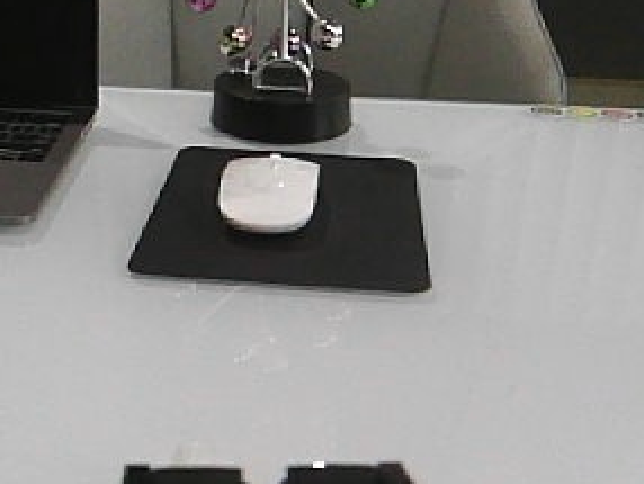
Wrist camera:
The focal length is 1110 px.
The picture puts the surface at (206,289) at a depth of 578 millimetres.
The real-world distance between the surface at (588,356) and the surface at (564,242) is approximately 139 millimetres.
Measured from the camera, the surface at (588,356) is 538 millimetres away.
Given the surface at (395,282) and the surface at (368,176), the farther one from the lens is the surface at (368,176).
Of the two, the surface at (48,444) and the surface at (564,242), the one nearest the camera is the surface at (48,444).
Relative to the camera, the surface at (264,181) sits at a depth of 656 millimetres.
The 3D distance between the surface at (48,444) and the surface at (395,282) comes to 223 millimetres.
